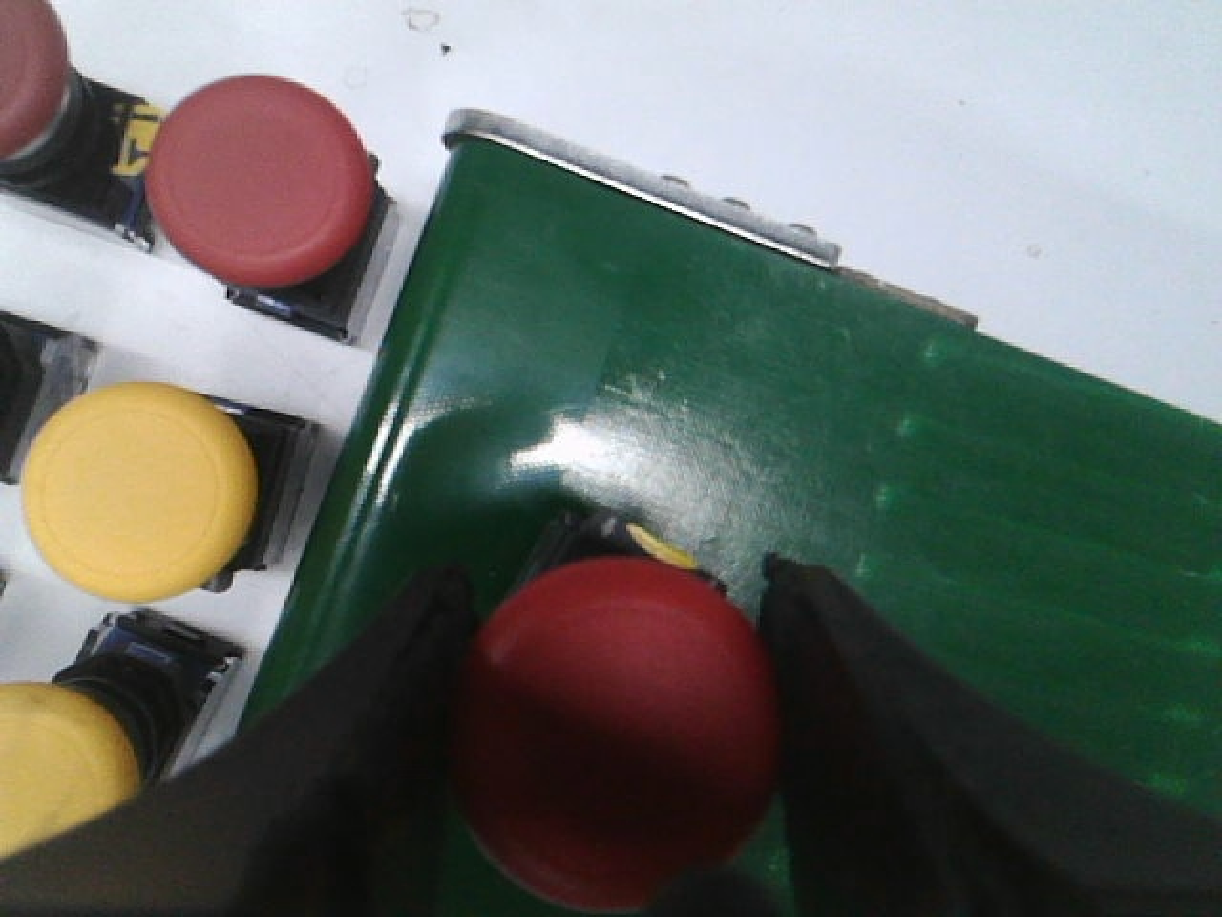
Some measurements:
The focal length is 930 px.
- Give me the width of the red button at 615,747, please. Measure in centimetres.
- Close to 3.9 centimetres.
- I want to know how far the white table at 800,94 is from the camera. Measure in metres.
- It's roughly 0.262 metres from the lens.
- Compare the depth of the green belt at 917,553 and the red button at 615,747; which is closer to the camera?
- The red button sits closer.
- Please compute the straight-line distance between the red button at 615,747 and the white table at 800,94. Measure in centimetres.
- My estimate is 20.8 centimetres.
